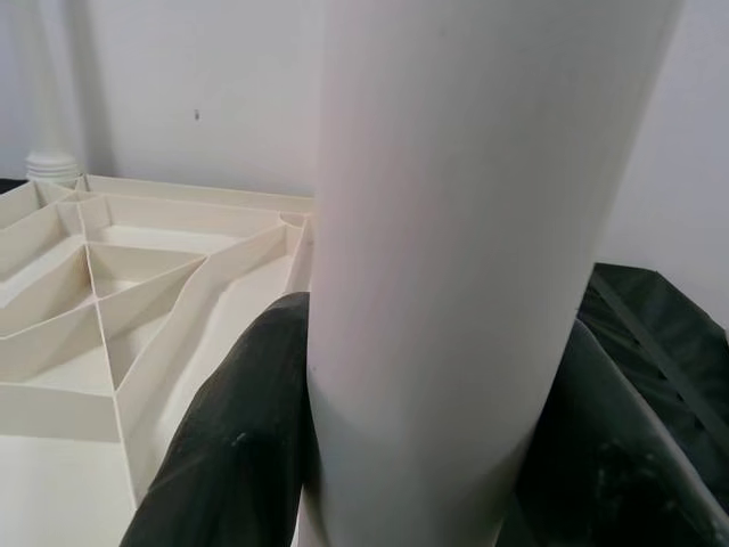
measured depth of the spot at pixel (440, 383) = 5.4 centimeters.
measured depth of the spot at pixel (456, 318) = 5.2 centimeters.
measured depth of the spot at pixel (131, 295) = 34.2 centimeters.
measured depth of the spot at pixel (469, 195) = 5.1 centimeters.
